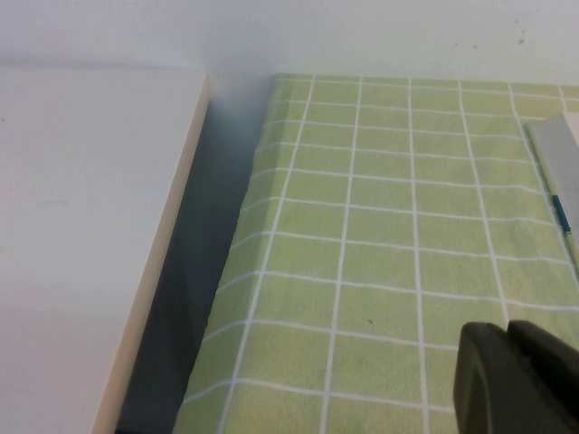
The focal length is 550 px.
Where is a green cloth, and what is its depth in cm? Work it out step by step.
Location: (368, 250)
Edge pixels: (230, 254), (567, 254)
Apparent size = 567 − 230 = 337 px
Physical size ≈ 21.0 cm
Depth = focal length × physical size / apparent size = 550 × 21.0 / 337 = 34.3 cm
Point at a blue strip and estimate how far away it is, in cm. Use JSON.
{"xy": [562, 216], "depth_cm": 36.4}
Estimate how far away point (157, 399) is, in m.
0.852
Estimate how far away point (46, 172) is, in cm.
41.1
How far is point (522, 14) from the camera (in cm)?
47.9
